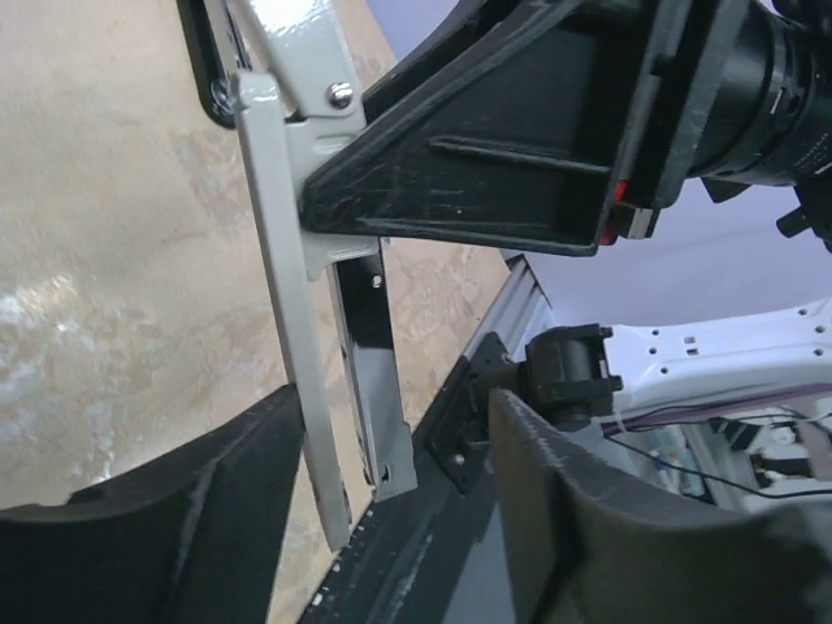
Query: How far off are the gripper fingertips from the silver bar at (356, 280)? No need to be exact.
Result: Close to 4 cm.
